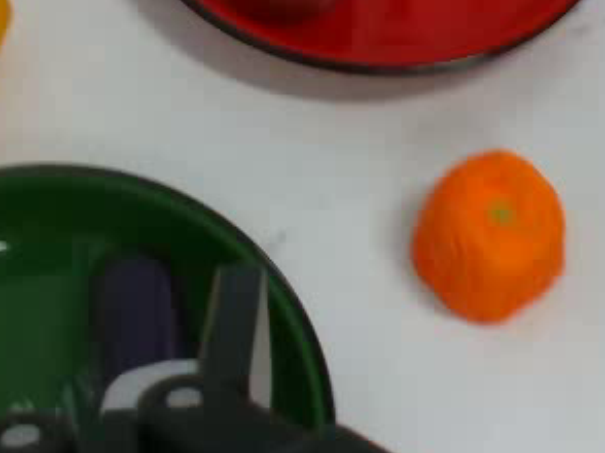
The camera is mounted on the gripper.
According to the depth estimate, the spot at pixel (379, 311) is 51.7 cm from the camera.
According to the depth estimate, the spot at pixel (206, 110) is 55.5 cm from the camera.
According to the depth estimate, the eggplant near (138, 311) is 46.3 cm from the camera.
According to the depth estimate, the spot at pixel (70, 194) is 50.6 cm from the camera.
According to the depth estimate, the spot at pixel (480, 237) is 48.1 cm from the camera.
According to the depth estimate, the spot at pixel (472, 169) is 49.1 cm from the camera.
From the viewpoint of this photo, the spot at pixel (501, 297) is 48.9 cm away.
